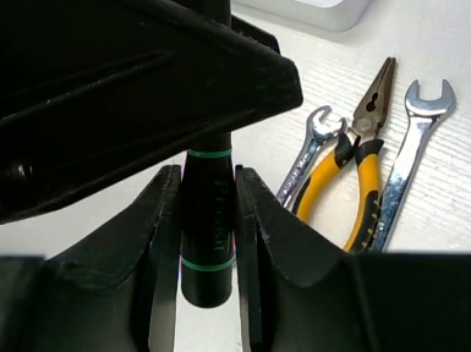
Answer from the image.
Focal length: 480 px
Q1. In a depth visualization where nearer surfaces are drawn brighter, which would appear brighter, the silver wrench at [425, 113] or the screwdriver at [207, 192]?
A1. the screwdriver

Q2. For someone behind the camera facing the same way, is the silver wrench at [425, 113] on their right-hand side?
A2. yes

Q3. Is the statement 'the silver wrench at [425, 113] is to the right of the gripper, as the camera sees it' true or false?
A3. true

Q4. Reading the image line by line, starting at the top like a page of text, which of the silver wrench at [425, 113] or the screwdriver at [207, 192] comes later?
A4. the screwdriver

